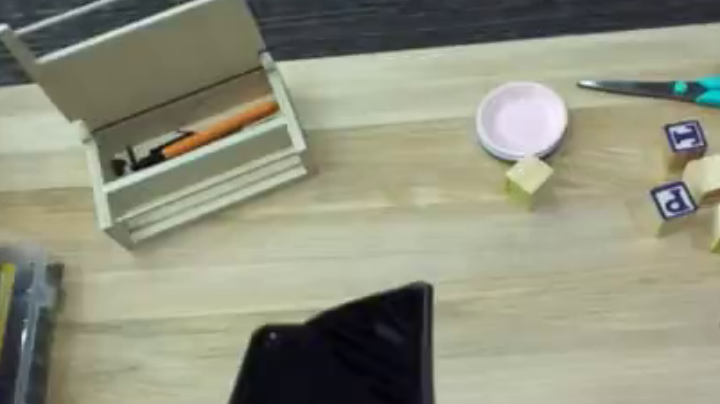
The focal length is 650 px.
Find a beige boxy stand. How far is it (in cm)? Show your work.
Pixel: (160, 76)
Edges: (80, 130), (266, 53)
Size in pixels = sqrt((266 - 80)^2 + (130 - 53)^2) = 201 px
Physical size ≈ 18.3 cm
Depth = focal length * physical size / size in pixels = 650 * 18.3 / 201 = 59.2 cm
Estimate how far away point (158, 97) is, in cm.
60.3
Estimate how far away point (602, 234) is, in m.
0.548
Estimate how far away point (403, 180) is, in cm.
59.4
